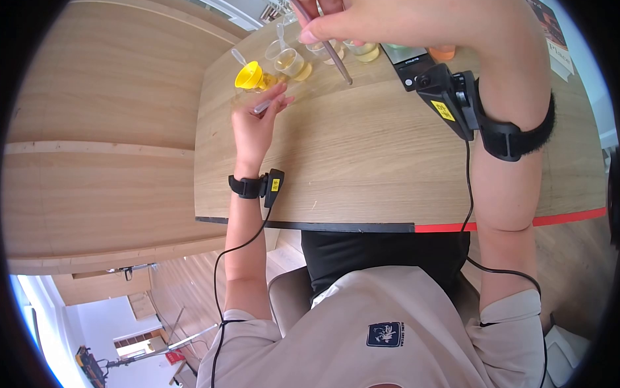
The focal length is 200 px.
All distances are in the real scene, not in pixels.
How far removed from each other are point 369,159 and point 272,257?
124.8 cm

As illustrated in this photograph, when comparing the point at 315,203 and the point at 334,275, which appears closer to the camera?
the point at 315,203

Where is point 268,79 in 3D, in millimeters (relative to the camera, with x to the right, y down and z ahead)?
(-91, -249, 387)

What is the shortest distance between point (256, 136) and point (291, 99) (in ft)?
0.34

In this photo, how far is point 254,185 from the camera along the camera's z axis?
342mm

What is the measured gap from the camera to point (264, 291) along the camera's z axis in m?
0.36

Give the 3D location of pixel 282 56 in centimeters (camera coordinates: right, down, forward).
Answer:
(-6.2, -30.5, 37.6)

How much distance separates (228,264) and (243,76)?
377 mm

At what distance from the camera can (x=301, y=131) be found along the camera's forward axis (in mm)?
385

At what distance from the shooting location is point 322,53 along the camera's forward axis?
31.6cm

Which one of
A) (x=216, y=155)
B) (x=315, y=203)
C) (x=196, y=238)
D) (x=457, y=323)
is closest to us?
(x=457, y=323)

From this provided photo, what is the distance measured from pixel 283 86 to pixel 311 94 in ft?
0.22

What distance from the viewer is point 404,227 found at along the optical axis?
28.8 cm

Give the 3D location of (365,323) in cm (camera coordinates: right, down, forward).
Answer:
(8.3, 19.2, 25.1)

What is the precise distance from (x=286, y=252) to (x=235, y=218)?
111.4 centimetres

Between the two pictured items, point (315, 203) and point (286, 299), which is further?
point (286, 299)

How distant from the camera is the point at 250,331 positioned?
237mm

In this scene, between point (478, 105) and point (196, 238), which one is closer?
point (478, 105)

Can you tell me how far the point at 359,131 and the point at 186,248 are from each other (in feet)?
3.47

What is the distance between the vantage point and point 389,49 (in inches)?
10.72

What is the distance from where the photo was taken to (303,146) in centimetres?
38.2

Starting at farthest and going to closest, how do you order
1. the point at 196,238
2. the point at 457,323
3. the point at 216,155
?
the point at 196,238 → the point at 216,155 → the point at 457,323

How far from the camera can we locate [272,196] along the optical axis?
1.224ft
